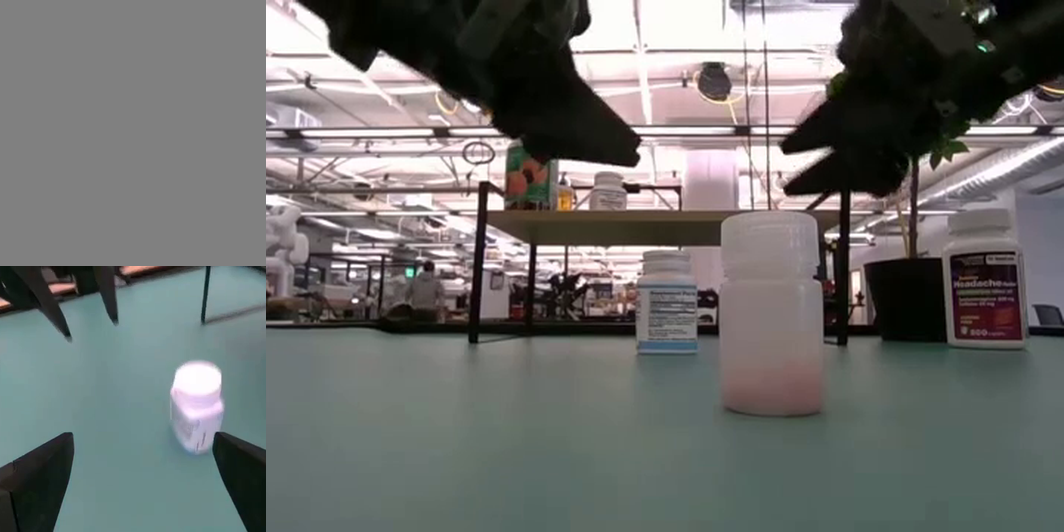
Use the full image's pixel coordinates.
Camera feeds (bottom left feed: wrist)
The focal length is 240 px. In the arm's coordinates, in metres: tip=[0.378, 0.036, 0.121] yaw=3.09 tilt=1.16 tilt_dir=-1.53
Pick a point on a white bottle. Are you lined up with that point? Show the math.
White bottle: at (198, 405)
Spot straight below the gripper: (161, 531)
Offset right in the image: about 0.043 m
Offset up in the image: about 0.073 m
Image right, in the arm's axes = (cos(yaw), sin(yaw)) = (cos(3.09), sin(3.09)) = (-0.999, 0.052)
Image up, in the arm's axes = (-sin(yaw), cos(yaw)) = (-0.052, -0.999)
Move = offset right * image right + offset up * image up = 0.043 * (-0.999, 0.052) + 0.073 * (-0.052, -0.999) = (-0.047, -0.071) m
Target = tip + move = (0.378, 0.036) + (-0.047, -0.071) = (0.331, -0.035) m
Length of the move = sqrt((-0.047)^2 + (-0.071)^2) = 0.085 m
Lined up (within 0.02 m)? 0.085 >= 0.02, so no
